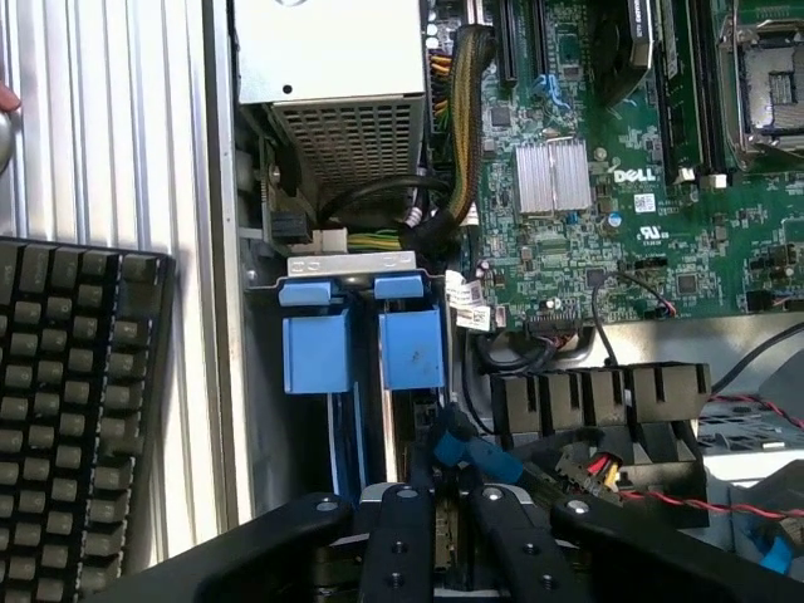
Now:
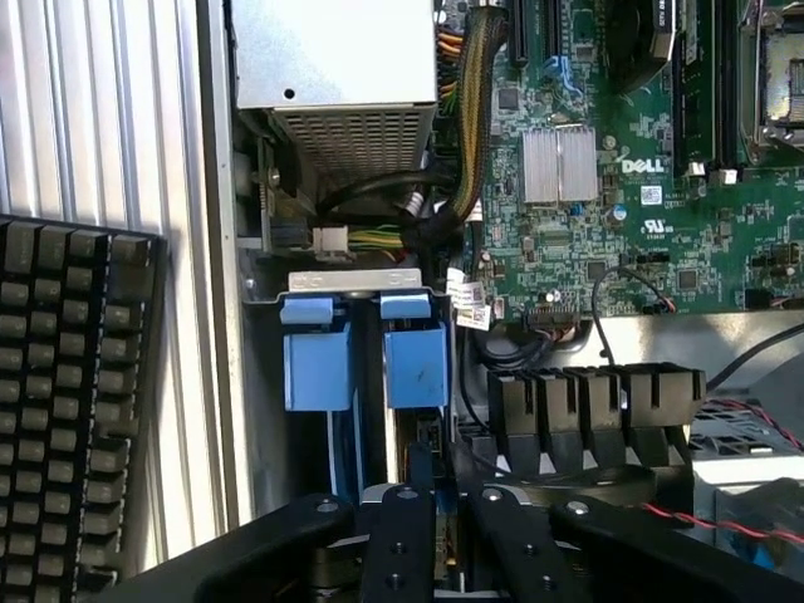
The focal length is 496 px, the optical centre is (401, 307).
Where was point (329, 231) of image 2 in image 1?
[329, 233]
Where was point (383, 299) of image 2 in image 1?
[378, 280]
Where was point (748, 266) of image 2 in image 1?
[746, 270]
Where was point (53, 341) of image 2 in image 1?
[62, 357]
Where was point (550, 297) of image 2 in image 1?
[551, 304]
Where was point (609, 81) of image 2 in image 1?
[596, 95]
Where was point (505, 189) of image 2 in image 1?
[501, 200]
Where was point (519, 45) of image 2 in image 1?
[508, 67]
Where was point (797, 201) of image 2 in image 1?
[789, 205]
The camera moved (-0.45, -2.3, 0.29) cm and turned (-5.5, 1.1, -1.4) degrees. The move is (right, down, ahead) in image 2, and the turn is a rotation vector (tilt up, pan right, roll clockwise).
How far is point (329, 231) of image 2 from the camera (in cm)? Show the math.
In image 1: (329, 233)
Lens distortion: small
With the camera's turn undone = (329, 233) rotated by (5.5, -1.1, 1.4) degrees = (320, 181)
Disparity in y = 181 − 231 = -50 px
Pixels from centre = 181 − 307 = -126 px
Depth = (focal length × move down − pixels from centre × move ahead) ÷ disparity = (496 × (-2.3) − (-126) × 0.29) ÷ (-50) = (-1140.8 − (-36.54)) ÷ (-50) = -1104.26 ÷ (-50) = 22.1 cm
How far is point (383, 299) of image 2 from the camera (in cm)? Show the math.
In image 1: (378, 280)
Lens distortion: small
With the camera's turn undone = (378, 280) rotated by (5.5, -1.1, 1.4) degrees = (369, 231)
Disparity in y = 231 − 299 = -68 px
Pixels from centre = 231 − 307 = -76 px
Depth = (focal length × move down − pixels from centre × move ahead) ÷ disparity = (496 × (-2.3) − (-76) × 0.29) ÷ (-68) = (-1140.8 − (-22.04)) ÷ (-68) = -1118.76 ÷ (-68) = 16.5 cm
